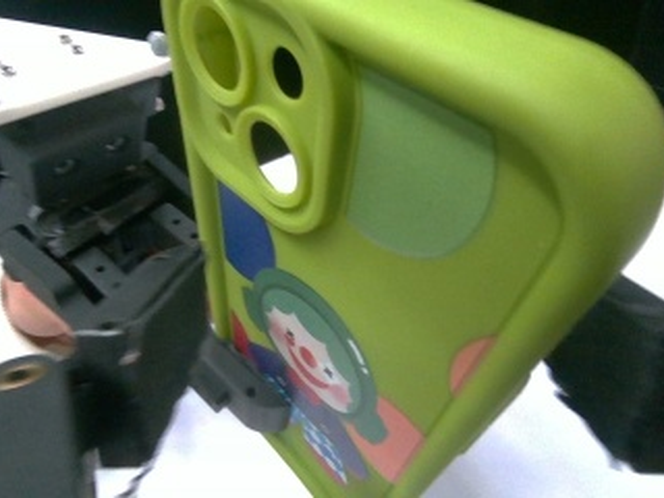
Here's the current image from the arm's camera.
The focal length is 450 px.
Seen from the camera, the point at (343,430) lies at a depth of 113 millimeters.
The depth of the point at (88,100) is 145 millimeters.
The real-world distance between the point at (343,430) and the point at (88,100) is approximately 129 millimeters.
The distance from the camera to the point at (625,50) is 1288 millimeters.
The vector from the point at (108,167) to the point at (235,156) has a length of 101 millimeters.
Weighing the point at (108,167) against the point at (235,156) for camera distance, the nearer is the point at (235,156).
